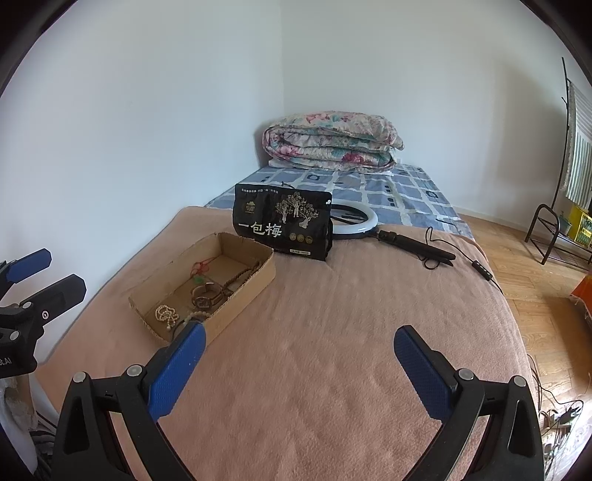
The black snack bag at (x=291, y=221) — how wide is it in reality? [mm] 145 mm
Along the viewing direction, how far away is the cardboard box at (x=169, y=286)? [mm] 414 mm
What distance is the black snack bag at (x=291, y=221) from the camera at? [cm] 50.0 cm
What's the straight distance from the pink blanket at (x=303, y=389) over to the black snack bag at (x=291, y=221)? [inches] 13.6 in
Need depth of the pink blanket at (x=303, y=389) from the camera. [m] 0.275 m
